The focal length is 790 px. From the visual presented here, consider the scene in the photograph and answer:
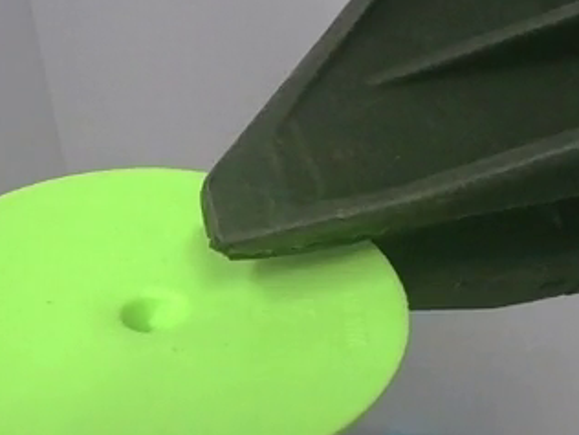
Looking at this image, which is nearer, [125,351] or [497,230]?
[125,351]

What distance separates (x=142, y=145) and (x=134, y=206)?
2.077 ft

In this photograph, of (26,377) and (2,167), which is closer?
(26,377)

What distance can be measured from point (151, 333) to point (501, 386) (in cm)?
63.7

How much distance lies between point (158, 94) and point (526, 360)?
0.392m

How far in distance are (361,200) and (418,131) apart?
1.6cm

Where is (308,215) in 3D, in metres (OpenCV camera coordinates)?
(0.003, 0.000, 0.120)

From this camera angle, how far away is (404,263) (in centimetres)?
15.4

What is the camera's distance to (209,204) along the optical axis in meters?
0.120

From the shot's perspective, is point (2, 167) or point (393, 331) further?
point (2, 167)

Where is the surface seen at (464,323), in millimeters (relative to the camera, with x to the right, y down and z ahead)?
(146, 91, 686)

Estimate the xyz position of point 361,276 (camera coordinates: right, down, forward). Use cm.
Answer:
(1.0, 0.9, 12.0)

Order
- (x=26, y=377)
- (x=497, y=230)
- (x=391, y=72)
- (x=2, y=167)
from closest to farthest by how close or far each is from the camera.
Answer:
(x=26, y=377) → (x=391, y=72) → (x=497, y=230) → (x=2, y=167)

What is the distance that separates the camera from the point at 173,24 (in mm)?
681

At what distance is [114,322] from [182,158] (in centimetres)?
64.0

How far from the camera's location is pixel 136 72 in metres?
0.718

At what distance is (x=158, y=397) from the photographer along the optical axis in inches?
3.76

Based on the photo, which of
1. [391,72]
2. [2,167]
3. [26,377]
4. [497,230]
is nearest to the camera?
[26,377]

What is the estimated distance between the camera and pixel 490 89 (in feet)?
0.435

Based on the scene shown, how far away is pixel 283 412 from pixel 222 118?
0.618m

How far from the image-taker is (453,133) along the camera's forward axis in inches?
5.08

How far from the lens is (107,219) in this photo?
0.129 m

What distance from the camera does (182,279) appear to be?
117 mm
